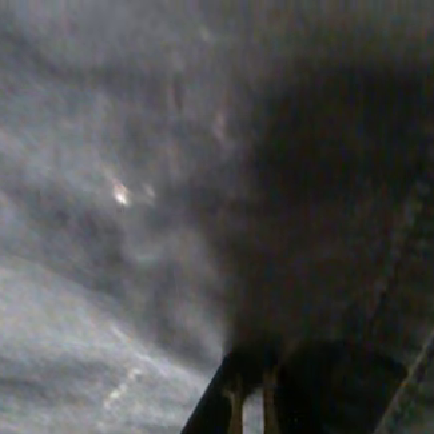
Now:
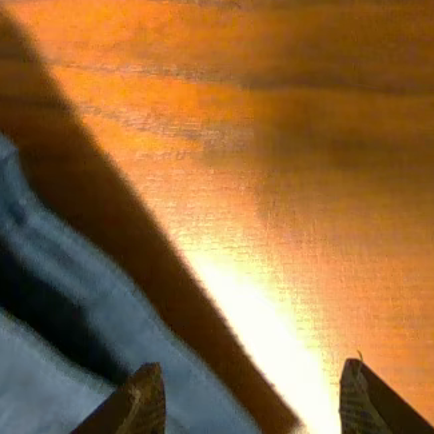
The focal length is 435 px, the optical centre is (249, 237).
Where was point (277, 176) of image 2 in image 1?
out of view
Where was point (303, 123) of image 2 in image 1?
out of view
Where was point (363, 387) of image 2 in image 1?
on the gripper
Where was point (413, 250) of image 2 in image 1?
out of view
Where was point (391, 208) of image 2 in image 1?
out of view
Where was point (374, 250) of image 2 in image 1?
out of view
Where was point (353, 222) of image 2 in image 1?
out of view
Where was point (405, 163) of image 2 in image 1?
out of view
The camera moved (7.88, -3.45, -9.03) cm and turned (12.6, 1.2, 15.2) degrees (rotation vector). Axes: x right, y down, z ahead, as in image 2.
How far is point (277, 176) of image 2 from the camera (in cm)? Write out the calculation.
Match in image 1: out of view, so can't triangulate
Depth ≈ 15.5 cm
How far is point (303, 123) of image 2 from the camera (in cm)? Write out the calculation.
Match in image 1: out of view, so can't triangulate
Depth ≈ 15.1 cm
